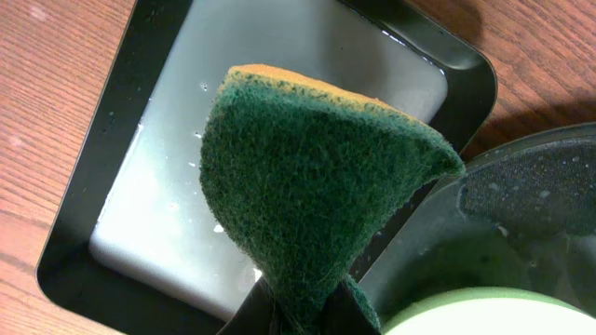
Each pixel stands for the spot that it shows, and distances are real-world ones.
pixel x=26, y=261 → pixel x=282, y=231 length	28.1 centimeters.
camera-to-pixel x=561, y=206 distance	21.3 centimeters.
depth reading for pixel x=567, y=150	20.2 centimeters.
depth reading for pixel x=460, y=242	21.9 centimeters.
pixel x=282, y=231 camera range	7.1 centimeters.
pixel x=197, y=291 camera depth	24.7 centimeters.
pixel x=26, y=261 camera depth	24.1 centimeters.
